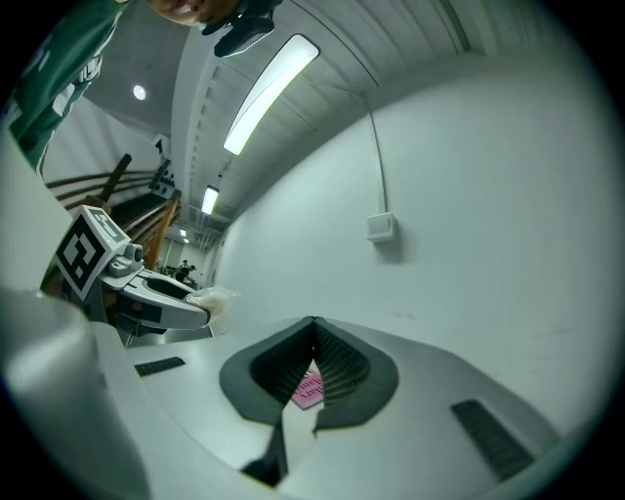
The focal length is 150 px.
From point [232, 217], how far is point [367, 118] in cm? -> Looks like 319.9 centimeters.
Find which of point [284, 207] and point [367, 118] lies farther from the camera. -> I think point [284, 207].
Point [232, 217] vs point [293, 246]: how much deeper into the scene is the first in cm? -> Roughly 220.0 centimeters.
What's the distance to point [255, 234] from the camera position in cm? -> The camera is 146.1 centimeters from point [255, 234].
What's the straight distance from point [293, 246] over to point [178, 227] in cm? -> roughly 480.7 centimeters
